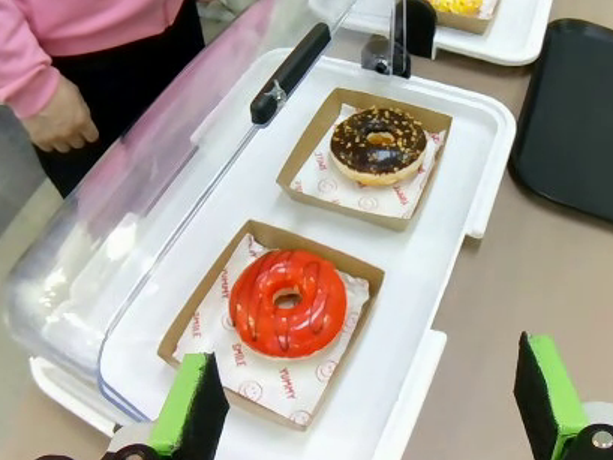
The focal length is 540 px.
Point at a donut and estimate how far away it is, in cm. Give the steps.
Pixel: (288, 298)
Opposite edges: (230, 304), (345, 304)
Size in the image = 345 − 230 = 115 px
True size ≈ 9.0 cm
Depth = focal length × true size ÷ size in the image = 540 × 9.0 ÷ 115 = 42.3 cm
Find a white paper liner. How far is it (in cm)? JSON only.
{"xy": [288, 387], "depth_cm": 40.3}
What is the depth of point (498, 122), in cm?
55.1
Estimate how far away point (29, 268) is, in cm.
28.2
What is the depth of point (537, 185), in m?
0.523
